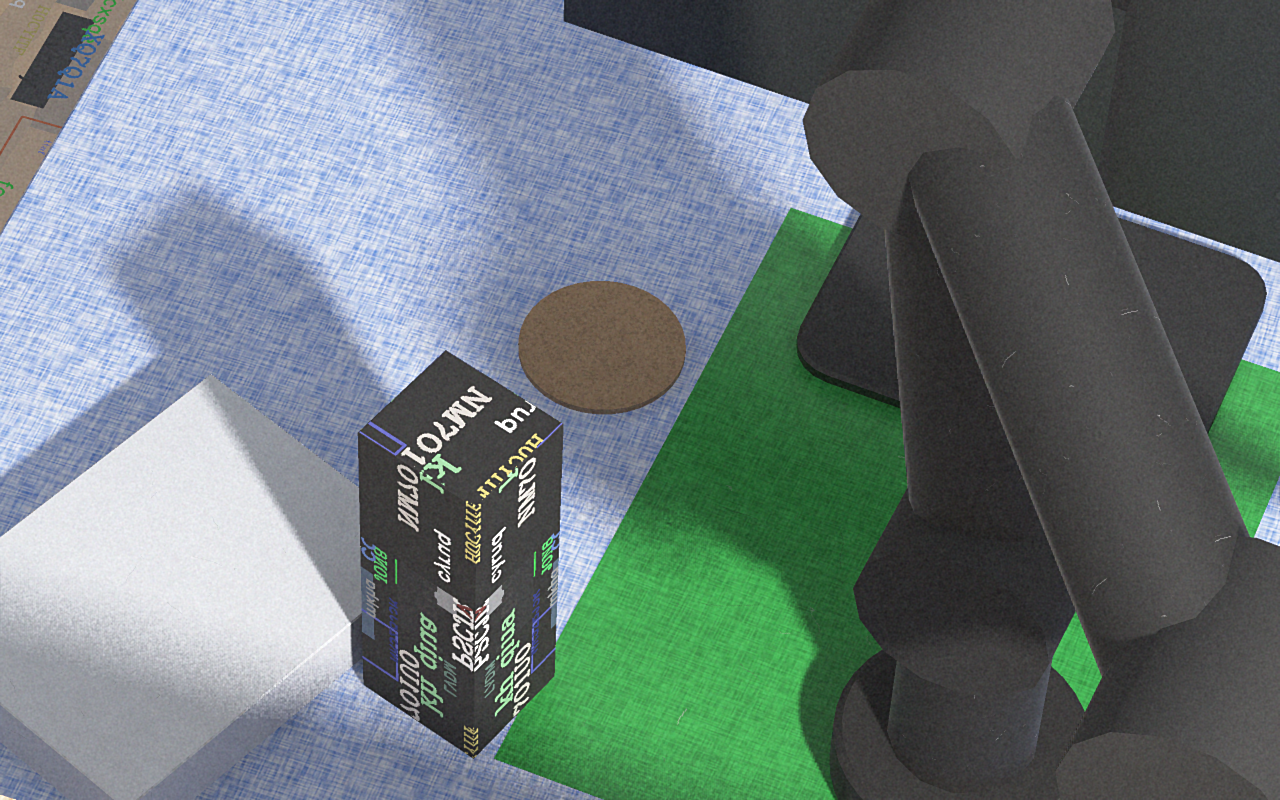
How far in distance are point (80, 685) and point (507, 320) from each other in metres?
0.34

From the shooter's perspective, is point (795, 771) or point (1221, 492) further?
point (795, 771)

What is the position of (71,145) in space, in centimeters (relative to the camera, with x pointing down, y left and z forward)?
(-13.9, 31.1, 239.1)

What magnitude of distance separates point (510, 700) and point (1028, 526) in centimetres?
32.0

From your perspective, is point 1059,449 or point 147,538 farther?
point 147,538

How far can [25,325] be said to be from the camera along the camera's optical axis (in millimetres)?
2309

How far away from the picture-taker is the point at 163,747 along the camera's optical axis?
2.10m

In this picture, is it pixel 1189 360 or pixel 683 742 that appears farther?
pixel 1189 360

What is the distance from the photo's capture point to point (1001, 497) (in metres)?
1.93

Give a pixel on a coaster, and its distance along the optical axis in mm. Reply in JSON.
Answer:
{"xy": [601, 347], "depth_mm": 2309}

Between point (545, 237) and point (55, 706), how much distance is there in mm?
414

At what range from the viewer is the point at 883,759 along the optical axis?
6.928 ft

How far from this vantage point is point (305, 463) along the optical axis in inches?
87.04

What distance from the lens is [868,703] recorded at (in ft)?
7.00

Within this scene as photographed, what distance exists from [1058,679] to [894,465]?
17.8 cm

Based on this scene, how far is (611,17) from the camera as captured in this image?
2287 mm

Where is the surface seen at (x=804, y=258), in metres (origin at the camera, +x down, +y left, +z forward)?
(-0.076, -0.089, 2.358)

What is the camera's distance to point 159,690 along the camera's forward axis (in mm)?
2120
